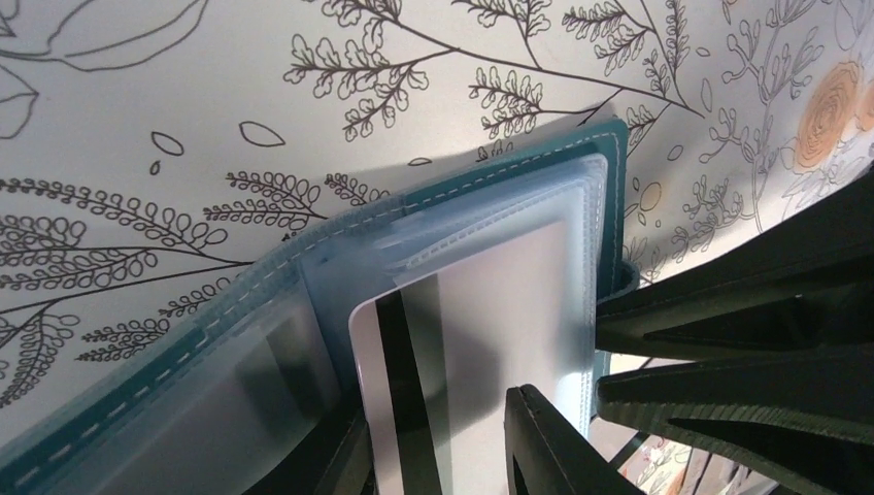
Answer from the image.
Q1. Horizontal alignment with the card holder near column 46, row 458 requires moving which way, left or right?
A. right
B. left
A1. B

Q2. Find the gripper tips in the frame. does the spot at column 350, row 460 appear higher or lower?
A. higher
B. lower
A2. B

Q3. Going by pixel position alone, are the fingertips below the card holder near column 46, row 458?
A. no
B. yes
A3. A

